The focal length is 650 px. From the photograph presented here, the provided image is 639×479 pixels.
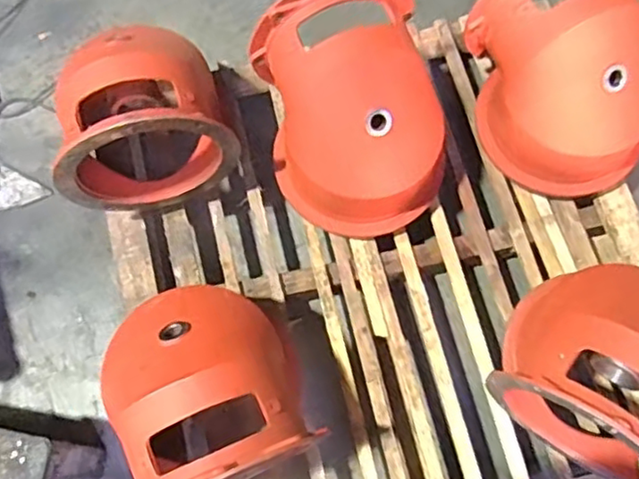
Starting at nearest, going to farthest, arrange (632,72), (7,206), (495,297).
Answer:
(632,72)
(495,297)
(7,206)

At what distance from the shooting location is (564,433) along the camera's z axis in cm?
117.9

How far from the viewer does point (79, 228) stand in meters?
1.54

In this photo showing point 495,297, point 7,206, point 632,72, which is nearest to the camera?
point 632,72

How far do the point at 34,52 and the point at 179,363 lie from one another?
1.17 m

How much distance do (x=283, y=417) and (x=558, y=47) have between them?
33.12 inches

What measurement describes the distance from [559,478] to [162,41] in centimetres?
113.5

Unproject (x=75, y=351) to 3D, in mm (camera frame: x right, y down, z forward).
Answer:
(-556, 257, 1474)

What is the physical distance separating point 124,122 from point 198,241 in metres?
0.44

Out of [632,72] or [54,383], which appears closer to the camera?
[632,72]

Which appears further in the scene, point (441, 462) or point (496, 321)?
point (496, 321)

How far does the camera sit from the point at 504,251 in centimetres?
143.3

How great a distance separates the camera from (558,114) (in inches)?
50.62

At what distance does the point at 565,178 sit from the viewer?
4.519 ft

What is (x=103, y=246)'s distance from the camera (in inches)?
60.31

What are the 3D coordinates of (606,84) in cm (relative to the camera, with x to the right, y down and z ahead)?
(54.0, -29.1, 124.6)

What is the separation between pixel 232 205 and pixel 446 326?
58.9 cm

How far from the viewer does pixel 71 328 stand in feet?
4.89

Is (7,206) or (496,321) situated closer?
(496,321)

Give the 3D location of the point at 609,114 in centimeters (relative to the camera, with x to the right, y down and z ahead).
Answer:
(56.0, -23.9, 127.2)

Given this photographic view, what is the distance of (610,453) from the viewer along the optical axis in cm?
114.6

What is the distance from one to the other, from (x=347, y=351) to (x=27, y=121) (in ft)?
3.34

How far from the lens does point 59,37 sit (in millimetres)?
1795
